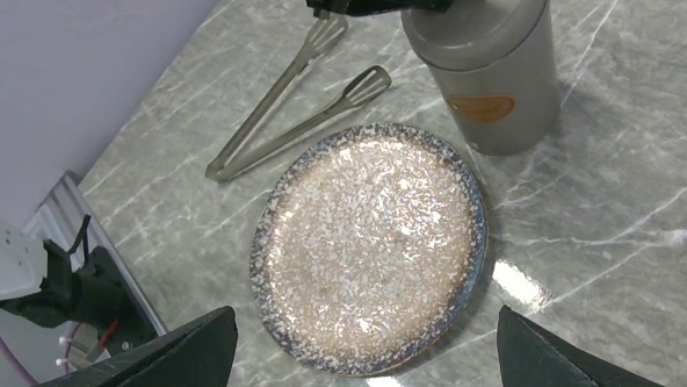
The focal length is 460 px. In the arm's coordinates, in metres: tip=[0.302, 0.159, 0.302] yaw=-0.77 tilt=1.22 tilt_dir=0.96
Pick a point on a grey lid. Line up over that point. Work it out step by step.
Grey lid: pixel (489, 20)
Where the gripper would land: (510, 376)
Gap right in the picture ≈ 0.032 m (as if seen from straight overhead; perspective puts the point's pixel left of the landing spot)
Gap up in the picture ≈ 0.225 m
Picture right, in the arm's axes = (cos(yaw), sin(yaw)) = (cos(-0.77), sin(-0.77)) = (0.718, -0.696)
Picture up, in the arm's axes = (-sin(yaw), cos(yaw)) = (0.696, 0.718)
Move = gap right · picture right + gap up · picture up = 0.032 · (0.718, -0.696) + 0.225 · (0.696, 0.718) = (0.180, 0.139) m
Target = tip + move = (0.302, 0.159) + (0.180, 0.139) = (0.482, 0.298) m
Distance to move = √(0.180² + 0.139²) = 0.227 m
Already lined up (within 0.02 m)? 0.227 ≥ 0.02, so no
